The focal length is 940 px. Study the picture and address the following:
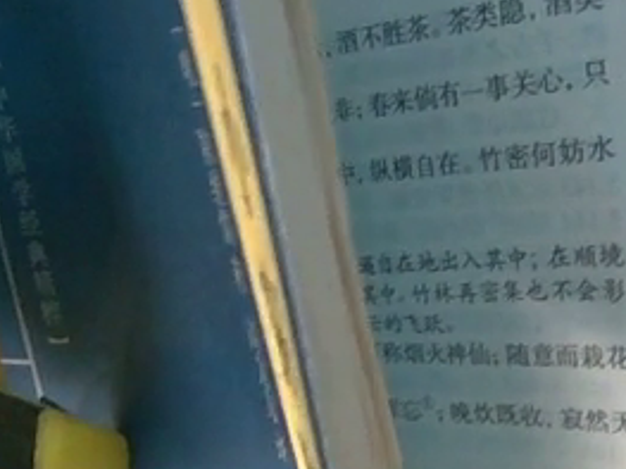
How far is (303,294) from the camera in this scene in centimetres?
8.2

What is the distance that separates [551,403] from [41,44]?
0.098 meters

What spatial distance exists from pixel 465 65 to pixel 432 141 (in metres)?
0.011

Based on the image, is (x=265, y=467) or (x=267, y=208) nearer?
(x=267, y=208)

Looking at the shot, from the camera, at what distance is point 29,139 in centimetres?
16.2

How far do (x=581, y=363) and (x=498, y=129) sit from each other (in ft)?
0.113

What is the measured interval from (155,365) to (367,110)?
54 millimetres

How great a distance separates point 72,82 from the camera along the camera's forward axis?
0.153 m

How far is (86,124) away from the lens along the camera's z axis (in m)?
0.153

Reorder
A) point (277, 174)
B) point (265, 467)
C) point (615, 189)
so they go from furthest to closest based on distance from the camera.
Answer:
point (265, 467) → point (615, 189) → point (277, 174)

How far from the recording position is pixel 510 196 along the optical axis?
129 mm

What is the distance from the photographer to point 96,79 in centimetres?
15.0

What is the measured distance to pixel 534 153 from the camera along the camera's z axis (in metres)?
0.127

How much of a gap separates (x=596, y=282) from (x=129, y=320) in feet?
0.248

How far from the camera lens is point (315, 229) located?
0.271 feet

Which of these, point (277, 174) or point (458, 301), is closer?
point (277, 174)

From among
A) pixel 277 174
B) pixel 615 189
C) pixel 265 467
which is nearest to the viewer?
pixel 277 174

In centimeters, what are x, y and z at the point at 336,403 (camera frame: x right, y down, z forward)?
(0.2, 1.5, 8.3)

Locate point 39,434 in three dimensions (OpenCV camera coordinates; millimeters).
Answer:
(-37, 27, 128)

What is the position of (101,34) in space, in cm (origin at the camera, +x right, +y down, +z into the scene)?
(-3.2, -3.0, 14.8)

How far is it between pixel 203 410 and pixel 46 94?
0.188 ft

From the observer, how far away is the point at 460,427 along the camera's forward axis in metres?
0.139
